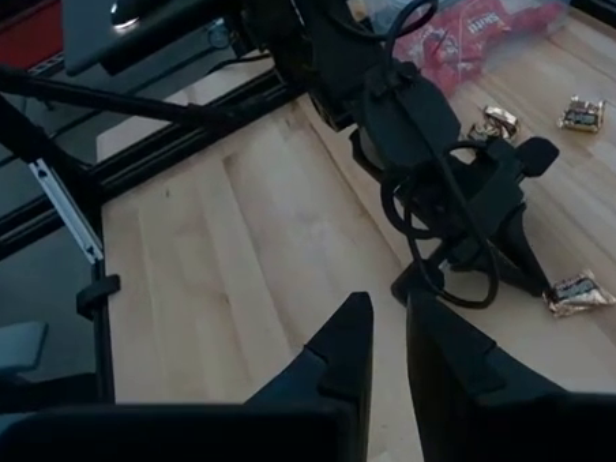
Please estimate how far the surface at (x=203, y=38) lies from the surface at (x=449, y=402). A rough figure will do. approximately 112 inches
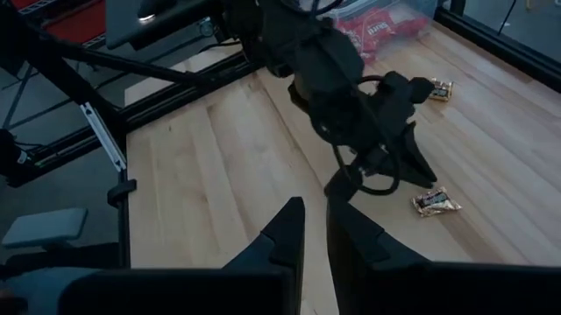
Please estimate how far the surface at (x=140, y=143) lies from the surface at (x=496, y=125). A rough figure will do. approximately 26 inches
